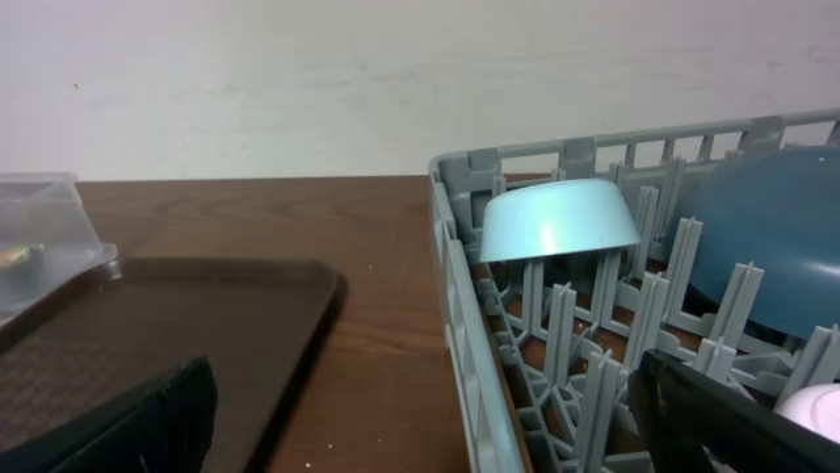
From the end effector fingertips to the grey lattice plastic rack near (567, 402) it is 22 cm.
With the gripper as reference, the large brown serving tray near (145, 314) sits to the left.
The large brown serving tray lies ahead of the gripper tips, along the gripper axis, by 27 cm.
